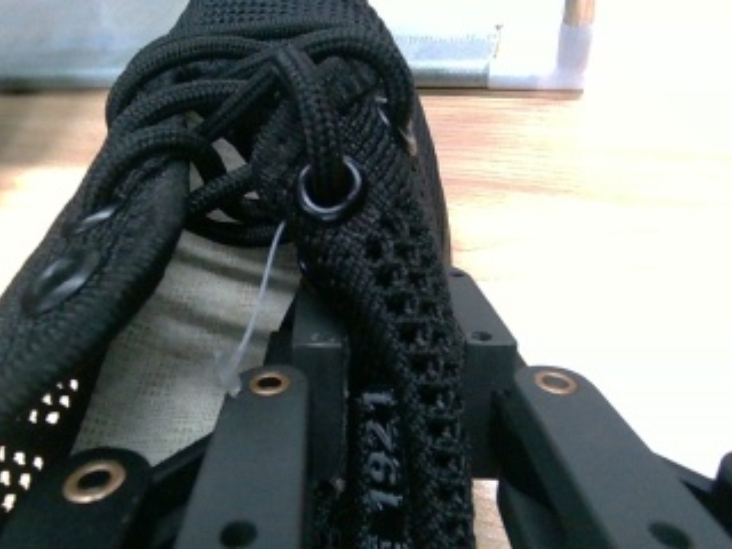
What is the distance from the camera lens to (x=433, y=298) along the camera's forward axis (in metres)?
0.08

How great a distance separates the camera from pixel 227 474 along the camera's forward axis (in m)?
0.06

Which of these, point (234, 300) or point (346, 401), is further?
point (234, 300)

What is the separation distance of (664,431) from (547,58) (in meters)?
0.15

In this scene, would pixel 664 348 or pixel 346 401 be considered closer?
pixel 346 401

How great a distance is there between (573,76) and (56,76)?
0.27 metres

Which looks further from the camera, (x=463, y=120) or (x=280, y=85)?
(x=463, y=120)

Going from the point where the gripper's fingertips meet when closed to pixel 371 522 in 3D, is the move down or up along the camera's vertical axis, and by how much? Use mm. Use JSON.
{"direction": "down", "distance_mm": 29}

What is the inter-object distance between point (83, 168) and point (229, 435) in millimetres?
216

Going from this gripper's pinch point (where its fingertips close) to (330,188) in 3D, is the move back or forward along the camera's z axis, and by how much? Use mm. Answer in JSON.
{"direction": "back", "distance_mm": 34}

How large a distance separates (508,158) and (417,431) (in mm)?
135

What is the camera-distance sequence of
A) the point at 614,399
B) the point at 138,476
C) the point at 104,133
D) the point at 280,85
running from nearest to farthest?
the point at 138,476, the point at 280,85, the point at 614,399, the point at 104,133

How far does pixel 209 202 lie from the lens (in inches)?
3.58

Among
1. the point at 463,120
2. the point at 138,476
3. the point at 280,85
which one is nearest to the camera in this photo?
the point at 138,476

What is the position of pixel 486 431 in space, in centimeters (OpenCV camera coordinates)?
(1.9, 2.5, 8.0)

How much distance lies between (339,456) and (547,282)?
103 mm

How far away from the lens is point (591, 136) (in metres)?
0.18

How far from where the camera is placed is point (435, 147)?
19.2 cm

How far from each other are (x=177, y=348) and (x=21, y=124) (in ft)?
0.62

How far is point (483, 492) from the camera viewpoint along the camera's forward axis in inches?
4.14

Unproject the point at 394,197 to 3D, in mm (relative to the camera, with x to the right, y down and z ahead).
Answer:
(5, -13, 82)

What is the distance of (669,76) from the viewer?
0.618 ft

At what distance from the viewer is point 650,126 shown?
0.18m

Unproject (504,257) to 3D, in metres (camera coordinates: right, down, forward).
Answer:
(0.044, -0.006, 0.162)

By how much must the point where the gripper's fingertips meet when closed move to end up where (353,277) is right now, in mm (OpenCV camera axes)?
(-4, -6, -36)

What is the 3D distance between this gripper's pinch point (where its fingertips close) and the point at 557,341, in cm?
6.2

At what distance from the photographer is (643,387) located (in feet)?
0.44
